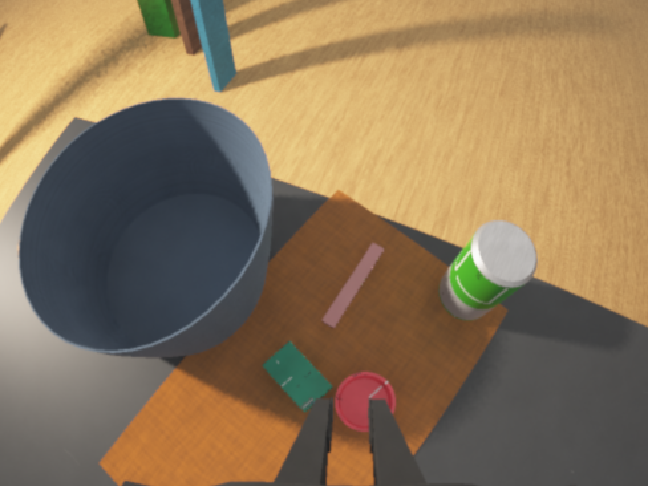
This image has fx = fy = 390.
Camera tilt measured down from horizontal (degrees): 64
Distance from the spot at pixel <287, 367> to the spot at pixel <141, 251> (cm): 23.4
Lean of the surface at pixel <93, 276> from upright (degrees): 11
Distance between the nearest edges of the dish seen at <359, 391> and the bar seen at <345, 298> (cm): 5.5
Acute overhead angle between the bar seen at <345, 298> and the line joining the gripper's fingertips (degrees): 59
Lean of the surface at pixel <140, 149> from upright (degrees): 9
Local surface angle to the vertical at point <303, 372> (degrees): 90
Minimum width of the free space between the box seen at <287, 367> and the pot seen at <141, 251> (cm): 4.6
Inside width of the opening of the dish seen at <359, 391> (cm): 5.4
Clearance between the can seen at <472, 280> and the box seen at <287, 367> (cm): 15.1
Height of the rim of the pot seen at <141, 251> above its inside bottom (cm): 14.5
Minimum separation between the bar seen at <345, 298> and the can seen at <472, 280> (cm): 7.4
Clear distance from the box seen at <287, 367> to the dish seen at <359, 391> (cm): 0.6
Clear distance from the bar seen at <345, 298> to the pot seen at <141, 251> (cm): 7.1
